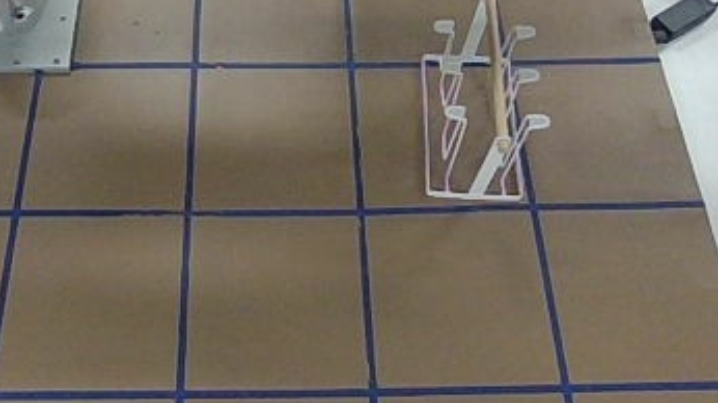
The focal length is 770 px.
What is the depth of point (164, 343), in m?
0.975
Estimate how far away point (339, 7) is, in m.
1.231
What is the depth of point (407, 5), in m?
1.232
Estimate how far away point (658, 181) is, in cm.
107.8
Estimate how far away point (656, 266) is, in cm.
101.8
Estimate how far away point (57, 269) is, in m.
1.027
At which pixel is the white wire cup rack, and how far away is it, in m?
(474, 131), 1.117 m
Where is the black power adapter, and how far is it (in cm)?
(683, 15), 128.8 cm
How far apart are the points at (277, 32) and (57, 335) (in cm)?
55.0
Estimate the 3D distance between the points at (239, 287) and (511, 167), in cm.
41.6
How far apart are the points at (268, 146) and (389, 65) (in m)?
0.230
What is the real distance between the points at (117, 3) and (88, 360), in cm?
55.9
